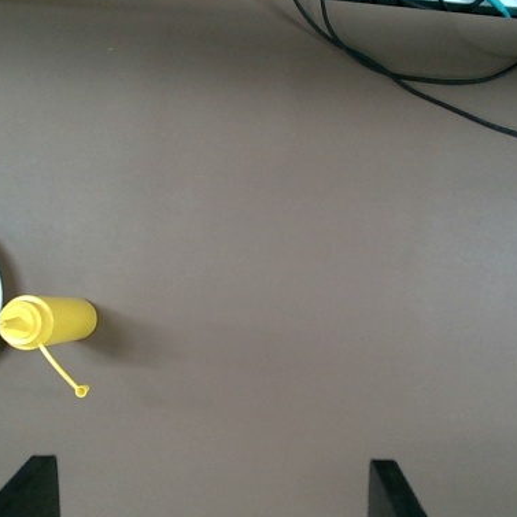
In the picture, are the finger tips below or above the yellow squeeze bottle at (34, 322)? below
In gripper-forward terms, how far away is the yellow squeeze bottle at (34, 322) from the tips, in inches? 11.5in
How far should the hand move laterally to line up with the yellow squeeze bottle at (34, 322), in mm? 173mm left
